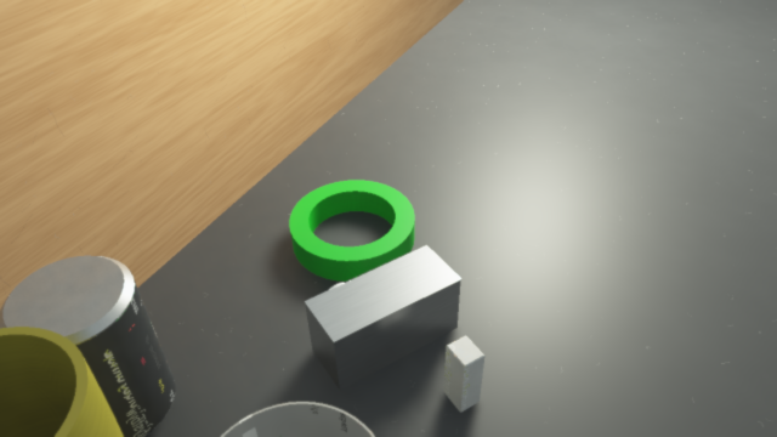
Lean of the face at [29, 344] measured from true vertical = 0 deg
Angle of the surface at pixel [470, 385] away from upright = 0 deg
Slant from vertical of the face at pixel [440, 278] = 90 deg
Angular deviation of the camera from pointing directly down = 50 deg
